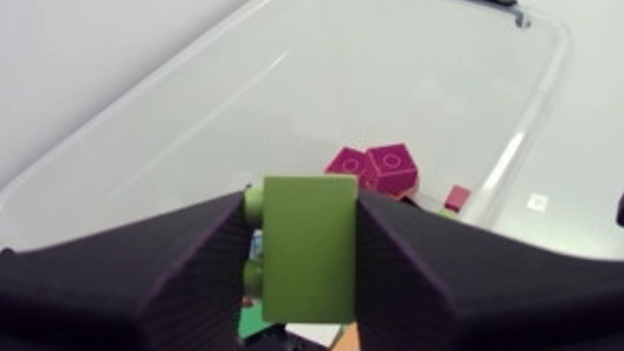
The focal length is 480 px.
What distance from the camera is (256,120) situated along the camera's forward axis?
12.53 inches

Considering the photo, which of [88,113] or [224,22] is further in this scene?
[224,22]

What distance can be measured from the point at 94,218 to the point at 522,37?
264 mm

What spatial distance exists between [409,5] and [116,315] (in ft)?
0.941

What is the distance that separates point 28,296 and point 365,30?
1.032 feet

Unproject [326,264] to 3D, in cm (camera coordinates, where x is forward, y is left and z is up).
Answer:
(9.7, -0.3, -1.8)

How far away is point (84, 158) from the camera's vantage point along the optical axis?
235 millimetres

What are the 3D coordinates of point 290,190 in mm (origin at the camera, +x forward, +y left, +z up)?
(97, 4, -3)

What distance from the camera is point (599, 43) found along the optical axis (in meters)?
0.480

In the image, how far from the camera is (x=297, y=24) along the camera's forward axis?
0.314 metres

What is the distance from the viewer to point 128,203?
26.4 centimetres

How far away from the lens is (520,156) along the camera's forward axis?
0.620 feet

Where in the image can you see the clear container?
(382,69)

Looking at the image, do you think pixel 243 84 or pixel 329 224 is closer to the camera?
pixel 329 224

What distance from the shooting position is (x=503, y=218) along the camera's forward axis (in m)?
0.367

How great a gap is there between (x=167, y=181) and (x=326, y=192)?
0.661 feet

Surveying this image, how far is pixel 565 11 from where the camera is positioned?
528mm

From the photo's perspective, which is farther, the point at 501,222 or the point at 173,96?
the point at 501,222
